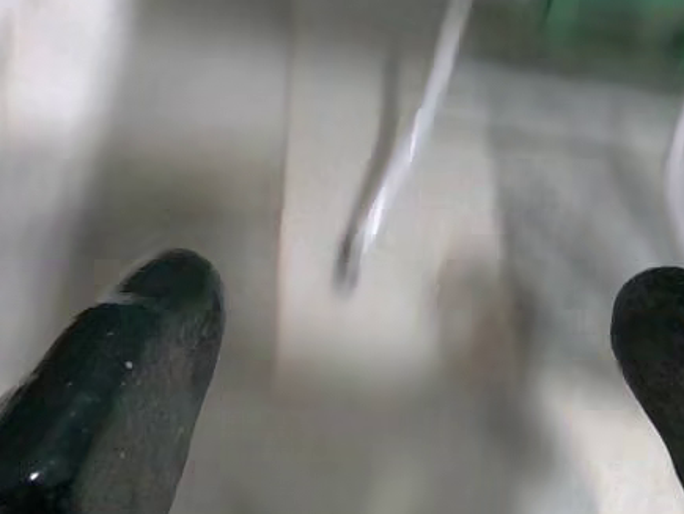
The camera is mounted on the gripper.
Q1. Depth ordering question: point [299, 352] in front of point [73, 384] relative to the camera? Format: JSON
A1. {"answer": false}

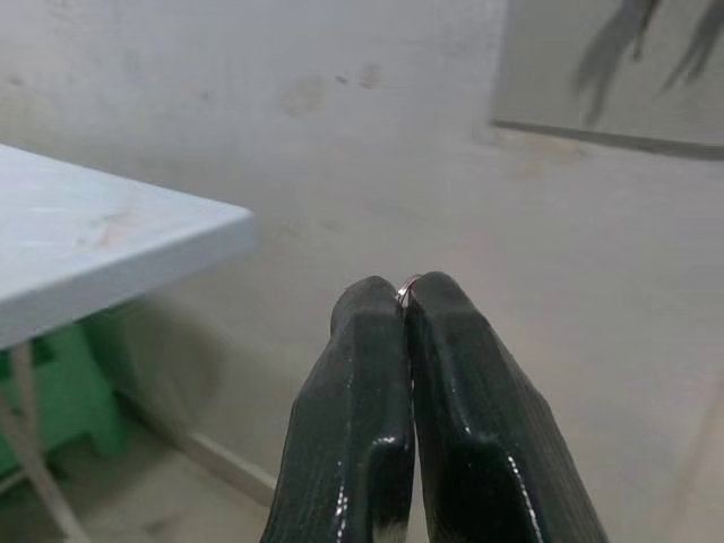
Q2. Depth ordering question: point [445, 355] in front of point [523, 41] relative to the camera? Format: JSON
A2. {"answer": true}

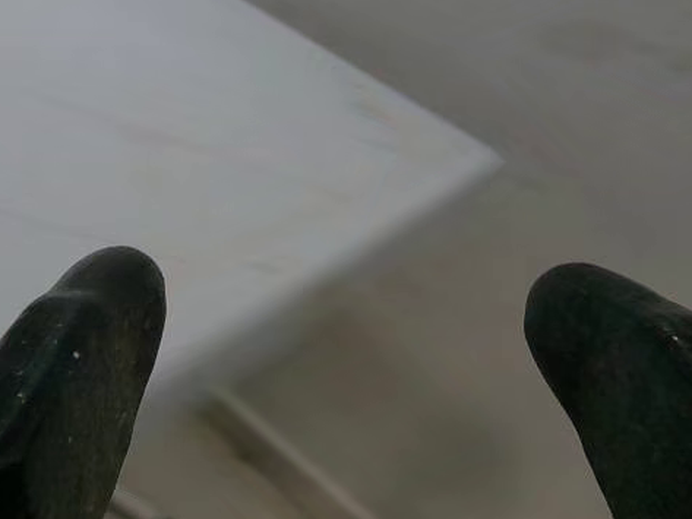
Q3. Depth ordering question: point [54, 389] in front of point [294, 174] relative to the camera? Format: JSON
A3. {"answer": true}

